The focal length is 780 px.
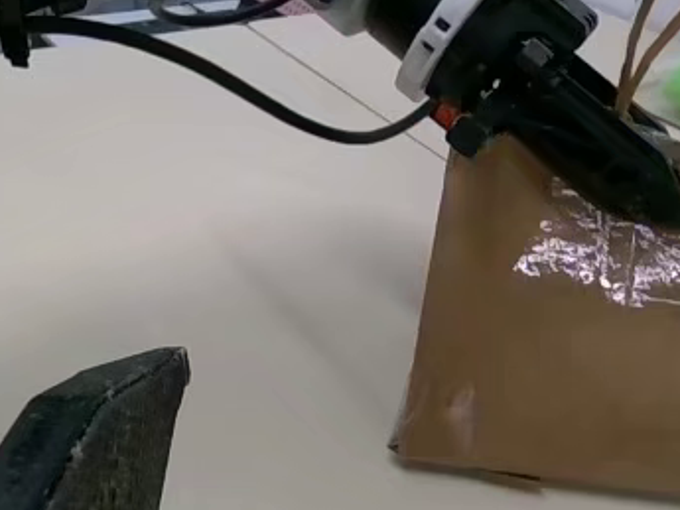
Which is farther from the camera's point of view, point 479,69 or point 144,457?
point 479,69

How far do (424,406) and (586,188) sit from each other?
0.099 meters

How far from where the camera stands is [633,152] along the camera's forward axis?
26.5 centimetres

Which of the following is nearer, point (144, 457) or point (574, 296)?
point (144, 457)

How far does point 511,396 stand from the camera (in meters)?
0.284

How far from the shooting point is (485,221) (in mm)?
279

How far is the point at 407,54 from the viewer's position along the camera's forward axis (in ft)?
0.895

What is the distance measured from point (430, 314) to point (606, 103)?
101mm

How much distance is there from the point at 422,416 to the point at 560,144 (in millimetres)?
111

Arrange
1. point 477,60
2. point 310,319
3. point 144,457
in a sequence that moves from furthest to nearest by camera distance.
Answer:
point 310,319 → point 477,60 → point 144,457

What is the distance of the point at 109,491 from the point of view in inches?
2.98

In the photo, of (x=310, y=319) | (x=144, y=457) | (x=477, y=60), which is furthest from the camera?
(x=310, y=319)

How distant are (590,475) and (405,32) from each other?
17.6 centimetres

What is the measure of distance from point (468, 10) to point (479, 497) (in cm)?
17.4

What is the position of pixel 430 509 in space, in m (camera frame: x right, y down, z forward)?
(0.033, 0.094, 0.280)

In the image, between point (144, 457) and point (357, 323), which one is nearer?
point (144, 457)

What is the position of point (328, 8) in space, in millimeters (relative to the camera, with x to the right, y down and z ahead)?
(-4, -91, 295)

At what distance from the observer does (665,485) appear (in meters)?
0.275

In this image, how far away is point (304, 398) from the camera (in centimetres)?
32.4

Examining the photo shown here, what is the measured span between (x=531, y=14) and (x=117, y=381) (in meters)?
0.222

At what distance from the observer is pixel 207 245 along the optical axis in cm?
41.3

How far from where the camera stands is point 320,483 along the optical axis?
0.948ft

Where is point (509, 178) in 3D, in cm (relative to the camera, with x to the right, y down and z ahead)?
(6.1, -2.7, 27.7)
